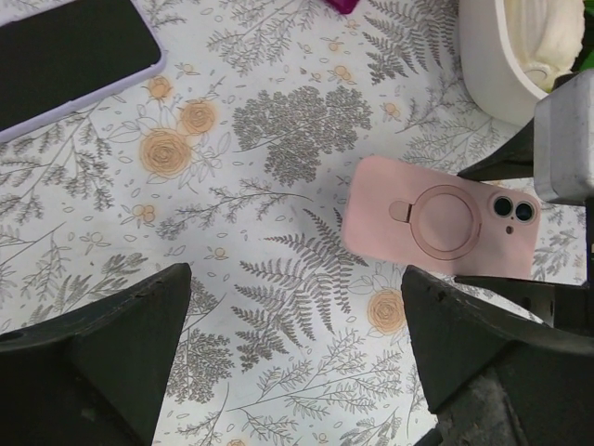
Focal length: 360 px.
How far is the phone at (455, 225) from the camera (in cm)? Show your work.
Actual size ≈ 14.9 cm
Edges: (348, 201), (535, 243)
Apparent size = √((535 - 348)² + (243 - 201)²) = 192 px
Distance from the camera = focal length · actual size / apparent size = 360 · 14.9 / 192 = 27.9 cm
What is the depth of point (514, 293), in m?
0.21
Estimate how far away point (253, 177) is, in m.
0.31
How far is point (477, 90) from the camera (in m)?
0.35
